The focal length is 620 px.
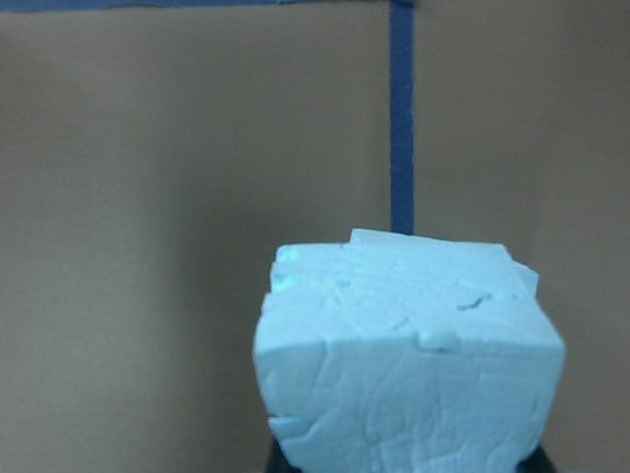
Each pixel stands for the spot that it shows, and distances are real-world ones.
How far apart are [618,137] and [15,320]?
0.878 ft

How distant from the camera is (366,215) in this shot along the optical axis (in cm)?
26.1

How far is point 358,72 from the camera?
9.96 inches

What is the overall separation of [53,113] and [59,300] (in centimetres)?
7.8

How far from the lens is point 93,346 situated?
0.270m

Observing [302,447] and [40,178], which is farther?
[40,178]

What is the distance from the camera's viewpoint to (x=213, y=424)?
10.79 inches

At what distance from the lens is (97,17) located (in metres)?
0.252

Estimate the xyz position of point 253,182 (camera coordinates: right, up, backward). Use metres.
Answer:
(-0.026, 0.023, -0.260)

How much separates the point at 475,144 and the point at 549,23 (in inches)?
2.30

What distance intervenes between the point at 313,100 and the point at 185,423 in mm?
150

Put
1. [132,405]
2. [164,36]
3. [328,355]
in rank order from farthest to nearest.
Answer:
[132,405] > [164,36] > [328,355]

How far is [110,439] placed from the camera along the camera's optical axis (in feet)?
0.904

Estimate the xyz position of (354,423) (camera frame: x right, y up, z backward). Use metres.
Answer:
(0.008, -0.039, -0.128)

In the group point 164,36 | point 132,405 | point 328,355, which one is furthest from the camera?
point 132,405

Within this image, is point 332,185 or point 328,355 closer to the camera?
point 328,355

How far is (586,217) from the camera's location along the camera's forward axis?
0.849ft

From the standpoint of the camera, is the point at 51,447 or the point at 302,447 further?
the point at 51,447

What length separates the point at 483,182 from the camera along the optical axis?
258 mm

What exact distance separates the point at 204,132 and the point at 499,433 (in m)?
0.176

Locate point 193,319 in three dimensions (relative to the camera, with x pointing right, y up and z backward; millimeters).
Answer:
(-52, -35, -268)

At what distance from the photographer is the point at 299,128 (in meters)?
0.257
